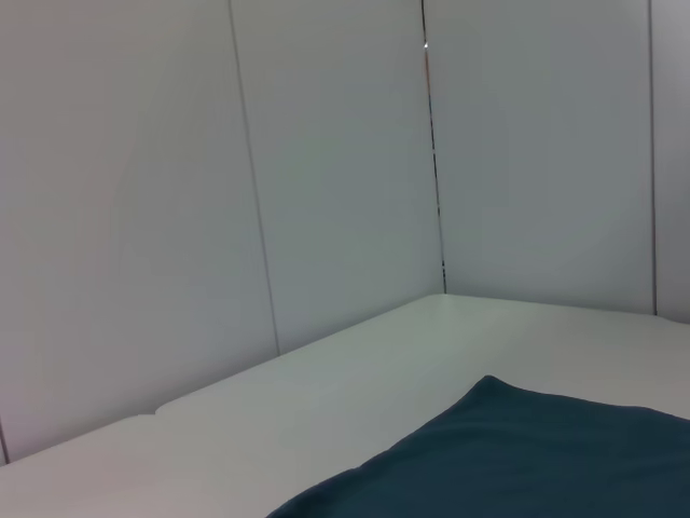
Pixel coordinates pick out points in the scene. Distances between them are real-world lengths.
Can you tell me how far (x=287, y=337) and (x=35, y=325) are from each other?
1.215 ft

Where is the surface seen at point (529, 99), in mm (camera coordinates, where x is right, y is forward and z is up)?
(279, 1026, 253)

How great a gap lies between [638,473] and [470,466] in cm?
13.9

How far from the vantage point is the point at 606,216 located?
0.98m

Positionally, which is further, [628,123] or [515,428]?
[628,123]

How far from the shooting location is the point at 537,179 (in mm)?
1048

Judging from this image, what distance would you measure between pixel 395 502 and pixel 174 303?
17.45 inches

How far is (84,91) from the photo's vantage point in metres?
0.76

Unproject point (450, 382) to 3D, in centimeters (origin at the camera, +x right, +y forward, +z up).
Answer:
(12.1, 80.0, -14.8)

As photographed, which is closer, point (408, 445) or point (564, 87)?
point (408, 445)

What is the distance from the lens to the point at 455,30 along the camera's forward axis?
1.10 metres

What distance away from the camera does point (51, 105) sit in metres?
0.73

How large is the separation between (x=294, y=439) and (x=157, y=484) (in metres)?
0.14

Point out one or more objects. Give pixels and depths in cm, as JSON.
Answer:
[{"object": "shirt", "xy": [539, 454], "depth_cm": 59.8}]

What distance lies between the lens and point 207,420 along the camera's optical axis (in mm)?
776

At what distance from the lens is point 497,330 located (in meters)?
0.98

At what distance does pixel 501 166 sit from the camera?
1.09m

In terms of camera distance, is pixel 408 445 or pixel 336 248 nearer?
pixel 408 445
